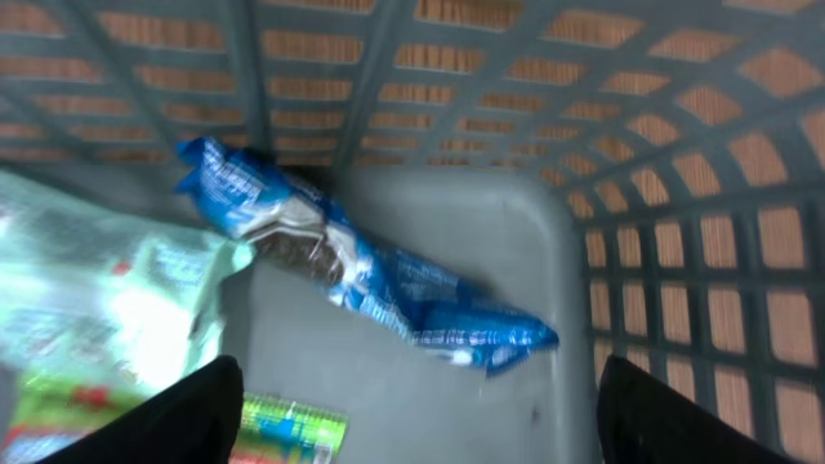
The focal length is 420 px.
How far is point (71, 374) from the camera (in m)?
0.173
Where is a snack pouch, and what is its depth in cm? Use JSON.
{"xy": [255, 201], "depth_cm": 17.4}
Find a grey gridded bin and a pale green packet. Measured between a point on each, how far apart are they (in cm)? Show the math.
Grey gridded bin: pixel (480, 108), depth ≈ 15.9 cm
Pale green packet: pixel (112, 275), depth ≈ 16.9 cm
Difference across the image ≈ 16.1 cm
Depth difference = 16.9 − 15.9 = 1.0 cm
Straight-line distance = √(difference across the image² + depth difference²) = √(16.1² + 1.0²) = 16.1 cm
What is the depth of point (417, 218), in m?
0.241
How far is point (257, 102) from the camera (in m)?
0.145
